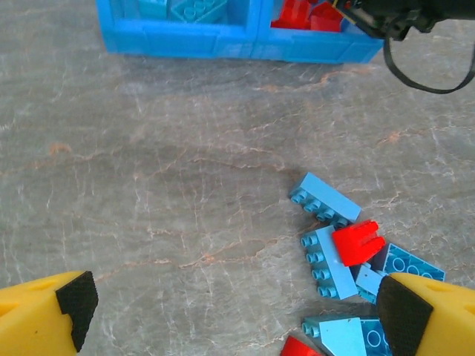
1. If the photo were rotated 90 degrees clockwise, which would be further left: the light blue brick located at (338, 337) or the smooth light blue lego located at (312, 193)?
the light blue brick
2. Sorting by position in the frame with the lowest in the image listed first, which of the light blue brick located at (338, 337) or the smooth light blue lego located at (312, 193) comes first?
the light blue brick
